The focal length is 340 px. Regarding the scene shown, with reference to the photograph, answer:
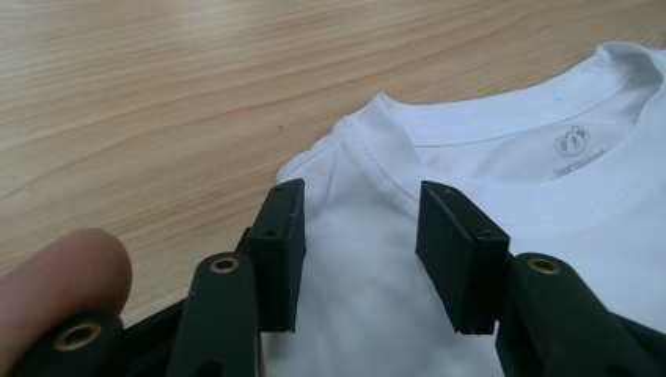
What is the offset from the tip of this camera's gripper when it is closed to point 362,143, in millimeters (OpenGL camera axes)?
(1, 23, -7)

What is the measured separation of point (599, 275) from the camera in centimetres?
9.7

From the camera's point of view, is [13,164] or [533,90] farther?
[533,90]

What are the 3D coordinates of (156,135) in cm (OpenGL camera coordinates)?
(-7.0, 2.1, -13.4)

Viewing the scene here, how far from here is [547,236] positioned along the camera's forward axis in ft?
0.336

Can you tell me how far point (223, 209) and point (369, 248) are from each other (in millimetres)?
54

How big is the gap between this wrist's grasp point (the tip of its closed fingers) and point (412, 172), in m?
0.022

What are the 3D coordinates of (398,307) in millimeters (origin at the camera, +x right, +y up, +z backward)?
(17, -31, -90)

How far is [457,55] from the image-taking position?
17.0cm

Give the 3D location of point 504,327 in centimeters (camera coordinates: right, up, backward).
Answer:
(3.4, -2.8, -6.8)

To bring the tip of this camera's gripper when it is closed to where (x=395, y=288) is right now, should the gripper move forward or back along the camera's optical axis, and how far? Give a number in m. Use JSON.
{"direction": "back", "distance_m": 0.022}

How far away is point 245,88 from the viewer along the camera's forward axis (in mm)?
150

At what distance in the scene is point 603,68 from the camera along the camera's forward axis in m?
0.167

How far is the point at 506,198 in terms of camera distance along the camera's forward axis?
11.2 centimetres

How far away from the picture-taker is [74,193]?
119 mm

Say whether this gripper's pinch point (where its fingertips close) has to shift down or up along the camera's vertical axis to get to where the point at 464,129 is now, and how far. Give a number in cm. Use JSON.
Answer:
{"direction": "up", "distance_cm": 3.1}

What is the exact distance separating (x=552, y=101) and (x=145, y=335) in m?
0.176

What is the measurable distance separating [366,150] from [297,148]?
0.098ft

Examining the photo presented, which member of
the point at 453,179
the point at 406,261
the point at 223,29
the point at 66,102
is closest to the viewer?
the point at 406,261

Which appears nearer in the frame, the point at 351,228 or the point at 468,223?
the point at 468,223

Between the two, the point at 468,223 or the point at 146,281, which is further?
the point at 146,281

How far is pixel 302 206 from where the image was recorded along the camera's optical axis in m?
0.096

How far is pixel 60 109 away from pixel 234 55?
0.075m

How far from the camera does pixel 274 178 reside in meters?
0.125

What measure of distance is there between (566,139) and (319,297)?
0.371ft

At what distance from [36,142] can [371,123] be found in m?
0.128

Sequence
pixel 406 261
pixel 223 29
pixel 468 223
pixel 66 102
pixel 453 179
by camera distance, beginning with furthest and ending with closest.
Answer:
pixel 223 29
pixel 66 102
pixel 453 179
pixel 406 261
pixel 468 223
